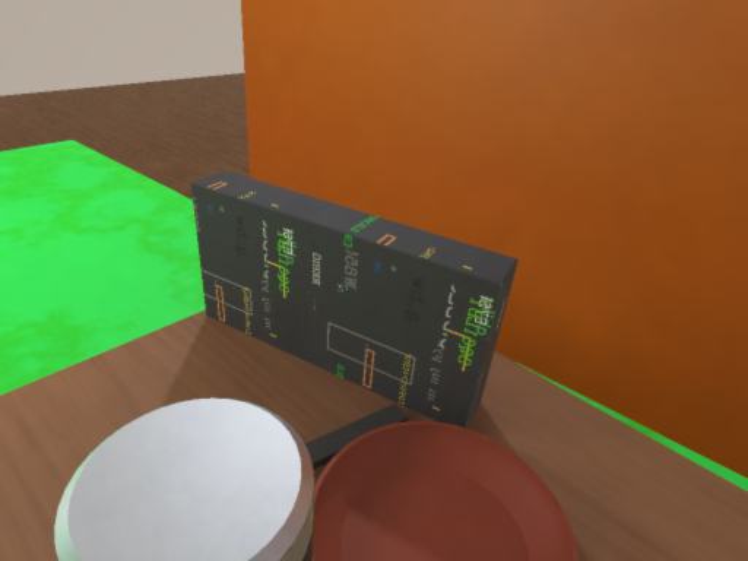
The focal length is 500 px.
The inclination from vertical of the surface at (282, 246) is 0°.
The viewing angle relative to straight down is 59°.
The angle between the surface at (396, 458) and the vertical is 54°.
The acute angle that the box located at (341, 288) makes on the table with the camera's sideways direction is 29°.
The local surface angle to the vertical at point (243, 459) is 90°.
